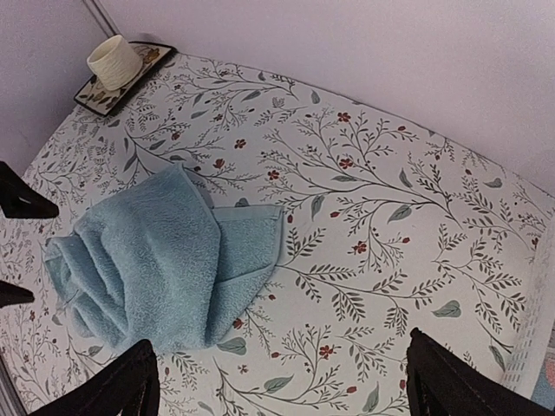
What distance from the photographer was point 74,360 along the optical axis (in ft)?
1.01

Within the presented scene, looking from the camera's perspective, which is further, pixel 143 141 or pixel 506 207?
pixel 143 141

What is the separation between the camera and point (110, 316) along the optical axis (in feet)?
0.98

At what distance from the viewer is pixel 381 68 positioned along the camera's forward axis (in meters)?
0.32

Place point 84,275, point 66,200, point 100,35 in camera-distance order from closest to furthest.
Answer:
point 84,275
point 66,200
point 100,35

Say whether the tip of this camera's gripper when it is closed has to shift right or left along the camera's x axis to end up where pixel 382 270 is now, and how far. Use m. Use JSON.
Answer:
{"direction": "right", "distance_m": 0.106}

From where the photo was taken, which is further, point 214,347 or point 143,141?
point 143,141

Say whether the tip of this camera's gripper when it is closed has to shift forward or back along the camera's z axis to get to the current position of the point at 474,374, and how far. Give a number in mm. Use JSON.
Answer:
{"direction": "back", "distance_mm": 34}

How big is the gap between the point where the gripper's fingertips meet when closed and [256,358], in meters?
0.21

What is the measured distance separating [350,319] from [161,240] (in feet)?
0.73

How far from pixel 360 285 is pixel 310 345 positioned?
0.08 meters

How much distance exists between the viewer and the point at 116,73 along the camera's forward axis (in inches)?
19.62

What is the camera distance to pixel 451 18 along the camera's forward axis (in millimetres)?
204

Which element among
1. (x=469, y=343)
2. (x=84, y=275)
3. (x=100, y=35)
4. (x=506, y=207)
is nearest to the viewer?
(x=469, y=343)

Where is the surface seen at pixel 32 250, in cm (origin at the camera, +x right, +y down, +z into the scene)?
(-45.8, 8.4, 41.3)

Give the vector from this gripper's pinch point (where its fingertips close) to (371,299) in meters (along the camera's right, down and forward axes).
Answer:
(0.092, 0.042, 0.184)

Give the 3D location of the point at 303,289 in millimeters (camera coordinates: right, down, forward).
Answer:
(26, 87, 297)

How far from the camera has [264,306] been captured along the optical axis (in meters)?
0.30

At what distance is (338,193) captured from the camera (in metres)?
0.34

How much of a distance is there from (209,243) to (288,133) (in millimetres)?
178

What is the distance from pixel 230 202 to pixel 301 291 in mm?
140

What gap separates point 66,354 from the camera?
0.31m

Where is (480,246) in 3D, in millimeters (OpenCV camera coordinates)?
(221, 45, 271)

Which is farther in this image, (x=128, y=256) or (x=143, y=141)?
(x=143, y=141)

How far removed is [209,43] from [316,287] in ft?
1.47

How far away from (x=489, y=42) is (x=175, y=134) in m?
0.43

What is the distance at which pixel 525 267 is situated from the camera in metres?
0.25
